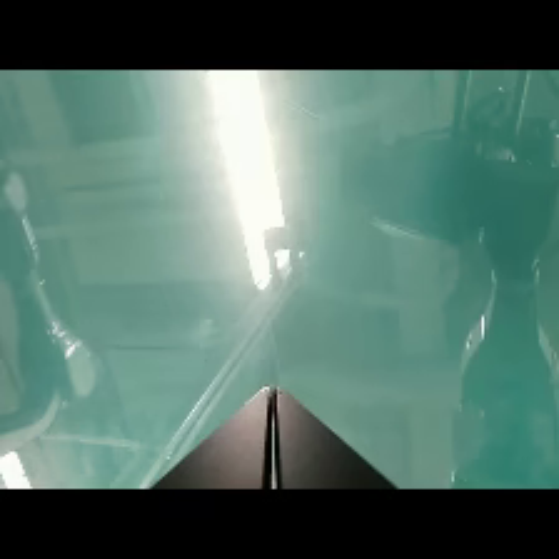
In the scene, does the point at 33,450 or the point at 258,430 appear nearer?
the point at 258,430

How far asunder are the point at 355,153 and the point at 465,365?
0.345ft

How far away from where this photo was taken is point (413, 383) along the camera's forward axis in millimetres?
262

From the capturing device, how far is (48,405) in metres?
0.339

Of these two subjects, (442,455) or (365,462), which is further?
(442,455)

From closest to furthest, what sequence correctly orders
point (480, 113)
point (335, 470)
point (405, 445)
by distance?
point (335, 470) → point (480, 113) → point (405, 445)

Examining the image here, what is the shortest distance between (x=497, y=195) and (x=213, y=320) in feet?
0.443

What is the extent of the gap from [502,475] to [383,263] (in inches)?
4.71

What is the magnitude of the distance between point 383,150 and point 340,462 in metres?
0.142

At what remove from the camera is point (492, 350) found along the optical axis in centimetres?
24.5

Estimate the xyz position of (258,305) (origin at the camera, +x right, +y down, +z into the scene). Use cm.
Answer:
(0.7, -0.2, 26.6)

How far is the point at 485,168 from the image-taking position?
0.211 m

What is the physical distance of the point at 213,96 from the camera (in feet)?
0.745

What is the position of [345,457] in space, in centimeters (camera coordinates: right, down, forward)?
(2.1, 3.0, 11.8)

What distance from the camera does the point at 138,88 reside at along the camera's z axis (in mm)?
235

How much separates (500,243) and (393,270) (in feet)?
0.138

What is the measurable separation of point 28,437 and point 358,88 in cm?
28.0

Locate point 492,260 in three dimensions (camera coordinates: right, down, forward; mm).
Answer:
(99, -20, 227)

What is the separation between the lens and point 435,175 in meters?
0.217

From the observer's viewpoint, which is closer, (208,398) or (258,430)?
(258,430)

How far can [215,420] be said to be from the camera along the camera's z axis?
12.02 inches

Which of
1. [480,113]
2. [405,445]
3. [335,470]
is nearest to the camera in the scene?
[335,470]

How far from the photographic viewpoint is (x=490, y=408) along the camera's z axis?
257mm
